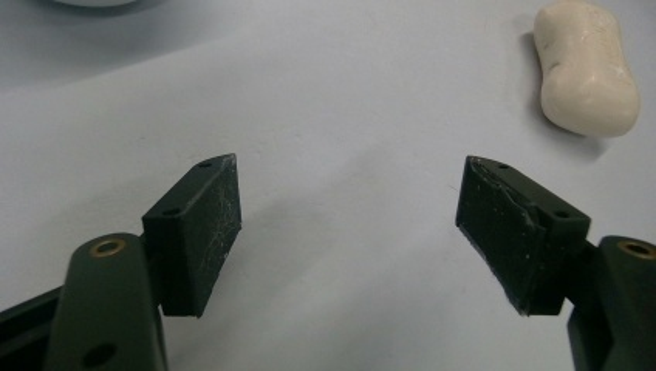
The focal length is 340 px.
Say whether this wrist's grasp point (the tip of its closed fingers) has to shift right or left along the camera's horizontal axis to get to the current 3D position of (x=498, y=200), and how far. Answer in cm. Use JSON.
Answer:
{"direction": "right", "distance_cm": 3.9}

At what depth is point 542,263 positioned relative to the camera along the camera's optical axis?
0.241 ft

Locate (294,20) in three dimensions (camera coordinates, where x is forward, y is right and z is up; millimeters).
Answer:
(174, -17, 86)

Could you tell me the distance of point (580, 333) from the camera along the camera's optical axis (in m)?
0.07

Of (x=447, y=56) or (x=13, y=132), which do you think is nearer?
(x=13, y=132)

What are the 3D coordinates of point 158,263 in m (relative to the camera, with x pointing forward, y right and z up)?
(0.073, -0.037, -0.017)

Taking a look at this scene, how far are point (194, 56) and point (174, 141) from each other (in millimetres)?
45

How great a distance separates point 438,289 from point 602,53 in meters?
0.16

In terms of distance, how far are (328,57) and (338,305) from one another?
0.12m

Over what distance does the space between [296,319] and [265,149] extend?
68mm

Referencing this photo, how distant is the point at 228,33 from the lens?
0.524 feet

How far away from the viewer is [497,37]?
215 mm

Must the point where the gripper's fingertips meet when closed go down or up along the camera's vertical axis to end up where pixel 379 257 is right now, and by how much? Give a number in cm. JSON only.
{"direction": "down", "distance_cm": 3.3}

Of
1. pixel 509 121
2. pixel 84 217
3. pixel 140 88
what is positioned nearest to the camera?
pixel 84 217

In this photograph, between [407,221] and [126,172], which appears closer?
[126,172]

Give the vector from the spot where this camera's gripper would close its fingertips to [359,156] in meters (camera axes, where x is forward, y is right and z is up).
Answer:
(0.042, 0.009, 0.008)

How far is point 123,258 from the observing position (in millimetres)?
67

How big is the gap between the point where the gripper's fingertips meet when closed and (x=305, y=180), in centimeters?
3.4

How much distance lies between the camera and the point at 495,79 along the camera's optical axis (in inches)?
7.78

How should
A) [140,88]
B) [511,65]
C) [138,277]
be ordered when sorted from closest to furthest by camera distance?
[138,277] → [140,88] → [511,65]

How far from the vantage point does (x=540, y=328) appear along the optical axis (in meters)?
0.14

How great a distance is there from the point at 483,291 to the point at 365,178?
6.7cm

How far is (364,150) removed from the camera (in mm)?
152

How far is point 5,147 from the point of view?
4.50 inches

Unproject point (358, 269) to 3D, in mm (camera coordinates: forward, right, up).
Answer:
(128, 11, -32)

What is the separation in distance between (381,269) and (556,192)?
0.11 m

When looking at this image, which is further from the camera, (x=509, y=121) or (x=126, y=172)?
(x=509, y=121)
